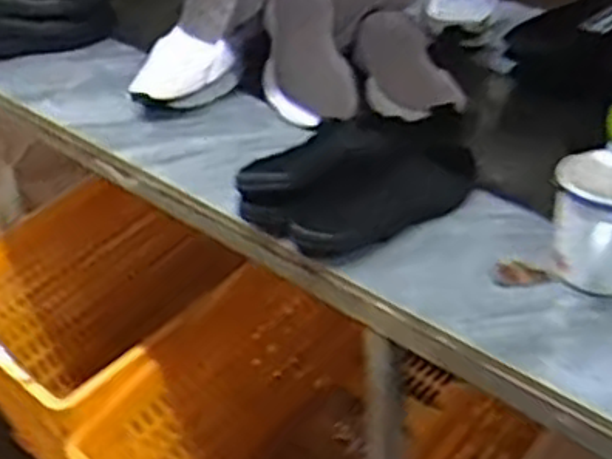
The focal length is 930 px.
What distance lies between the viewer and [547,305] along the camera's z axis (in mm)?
835

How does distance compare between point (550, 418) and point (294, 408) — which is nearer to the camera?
point (550, 418)

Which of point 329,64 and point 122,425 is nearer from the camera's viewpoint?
point 329,64

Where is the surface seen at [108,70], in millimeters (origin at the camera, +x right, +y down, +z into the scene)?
(-283, -230, 1381)

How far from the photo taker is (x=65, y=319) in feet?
6.77

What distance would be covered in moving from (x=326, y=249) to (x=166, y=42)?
1.735 ft

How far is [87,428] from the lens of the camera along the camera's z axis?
1.39 m

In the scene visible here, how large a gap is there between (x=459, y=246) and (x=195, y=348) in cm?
94.3

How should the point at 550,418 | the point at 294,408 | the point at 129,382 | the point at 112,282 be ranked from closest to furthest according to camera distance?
the point at 550,418 → the point at 129,382 → the point at 294,408 → the point at 112,282

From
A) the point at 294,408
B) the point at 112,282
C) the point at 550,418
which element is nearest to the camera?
the point at 550,418

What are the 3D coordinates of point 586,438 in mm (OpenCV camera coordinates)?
(226, 168, 730)

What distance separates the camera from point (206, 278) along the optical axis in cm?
203.4

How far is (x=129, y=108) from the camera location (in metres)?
1.23

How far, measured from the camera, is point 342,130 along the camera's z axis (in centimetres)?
114.3

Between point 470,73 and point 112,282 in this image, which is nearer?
point 470,73

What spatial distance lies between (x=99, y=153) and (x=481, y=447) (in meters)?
0.67

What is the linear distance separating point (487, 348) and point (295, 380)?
1.03 m

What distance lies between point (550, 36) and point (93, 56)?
0.69 m

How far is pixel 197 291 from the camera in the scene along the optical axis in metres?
2.05

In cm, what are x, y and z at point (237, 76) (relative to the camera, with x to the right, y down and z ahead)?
(-9.2, -20.7, 128.2)

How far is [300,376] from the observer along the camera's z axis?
1.77 metres

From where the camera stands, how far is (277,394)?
179.4cm

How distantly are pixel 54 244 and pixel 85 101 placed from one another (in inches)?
29.97
